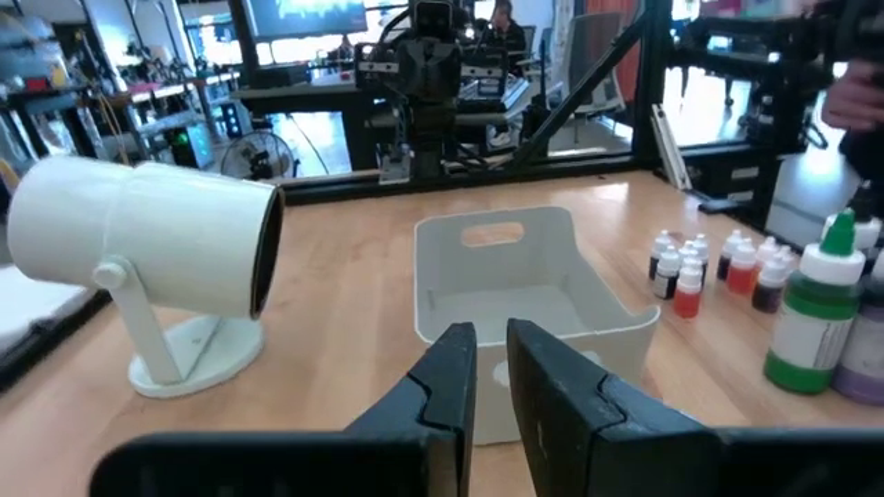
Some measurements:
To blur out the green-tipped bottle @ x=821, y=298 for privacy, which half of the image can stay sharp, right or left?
left

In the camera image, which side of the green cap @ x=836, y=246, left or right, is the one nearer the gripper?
left

